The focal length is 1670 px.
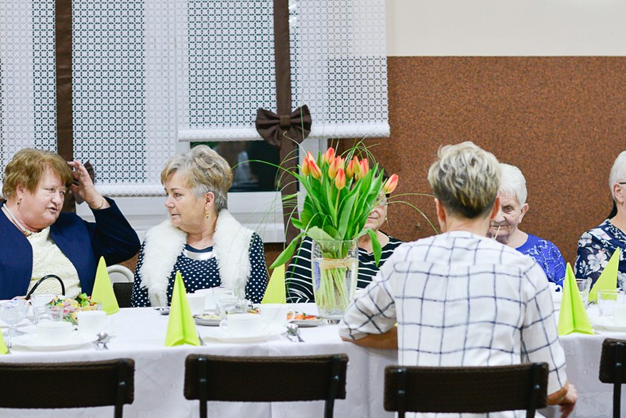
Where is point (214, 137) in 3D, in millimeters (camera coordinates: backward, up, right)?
(-7981, 339, -468)

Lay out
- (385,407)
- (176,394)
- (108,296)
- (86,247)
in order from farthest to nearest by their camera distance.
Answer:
(86,247), (108,296), (176,394), (385,407)

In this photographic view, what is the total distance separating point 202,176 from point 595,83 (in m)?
2.93

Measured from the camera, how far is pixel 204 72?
8.01 m

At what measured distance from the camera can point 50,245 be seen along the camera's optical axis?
6448mm

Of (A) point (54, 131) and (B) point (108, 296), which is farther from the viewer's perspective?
(A) point (54, 131)

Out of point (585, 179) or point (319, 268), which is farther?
point (585, 179)

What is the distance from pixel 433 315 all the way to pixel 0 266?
2.93 metres

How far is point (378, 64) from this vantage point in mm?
8085

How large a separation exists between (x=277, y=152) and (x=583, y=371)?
408cm

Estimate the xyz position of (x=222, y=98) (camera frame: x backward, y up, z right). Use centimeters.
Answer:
(-801, 53, -43)

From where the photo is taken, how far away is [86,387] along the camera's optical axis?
142 inches

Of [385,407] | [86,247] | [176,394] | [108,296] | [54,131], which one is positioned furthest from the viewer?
[54,131]

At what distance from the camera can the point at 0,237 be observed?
6.30 metres

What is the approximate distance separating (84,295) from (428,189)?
338cm

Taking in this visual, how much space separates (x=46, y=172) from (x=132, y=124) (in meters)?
1.68

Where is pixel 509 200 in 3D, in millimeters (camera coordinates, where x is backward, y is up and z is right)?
(-6180, 31, 727)

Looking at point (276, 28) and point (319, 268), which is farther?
point (276, 28)

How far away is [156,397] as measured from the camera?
428 cm

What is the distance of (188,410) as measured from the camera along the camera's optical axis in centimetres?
431

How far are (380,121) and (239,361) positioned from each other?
452cm

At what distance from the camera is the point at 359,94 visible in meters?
8.06

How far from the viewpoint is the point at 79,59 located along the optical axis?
7.96m
